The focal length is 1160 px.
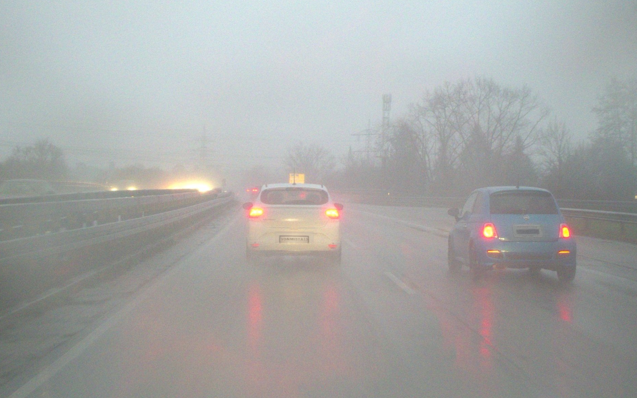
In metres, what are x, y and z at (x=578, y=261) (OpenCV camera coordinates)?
(3.77, 0.90, 16.89)

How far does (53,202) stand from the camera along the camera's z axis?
784 inches

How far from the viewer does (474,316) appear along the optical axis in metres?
17.0

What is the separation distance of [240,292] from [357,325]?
6.75 ft

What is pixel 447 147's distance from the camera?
1724 cm

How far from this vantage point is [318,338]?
1947cm

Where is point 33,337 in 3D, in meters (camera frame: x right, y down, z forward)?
(-2.77, 1.34, 11.32)

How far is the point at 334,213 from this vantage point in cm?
1974

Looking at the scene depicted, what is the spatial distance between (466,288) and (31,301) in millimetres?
6511

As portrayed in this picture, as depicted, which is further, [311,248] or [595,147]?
[311,248]

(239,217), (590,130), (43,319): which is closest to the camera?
(43,319)

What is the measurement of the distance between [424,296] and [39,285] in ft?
18.1

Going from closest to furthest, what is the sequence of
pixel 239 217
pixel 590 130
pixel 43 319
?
pixel 43 319, pixel 590 130, pixel 239 217

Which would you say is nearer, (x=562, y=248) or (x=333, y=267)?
(x=562, y=248)

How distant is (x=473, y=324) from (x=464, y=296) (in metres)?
0.42

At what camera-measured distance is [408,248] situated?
17155 mm

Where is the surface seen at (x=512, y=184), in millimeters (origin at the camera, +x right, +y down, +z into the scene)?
(2856, -213, 17124)

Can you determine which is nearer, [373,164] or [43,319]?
[43,319]

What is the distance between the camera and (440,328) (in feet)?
55.4

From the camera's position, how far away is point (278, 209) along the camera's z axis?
19.7 meters

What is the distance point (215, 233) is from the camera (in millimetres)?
19552

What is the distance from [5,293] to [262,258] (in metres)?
6.08

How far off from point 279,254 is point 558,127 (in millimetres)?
5314
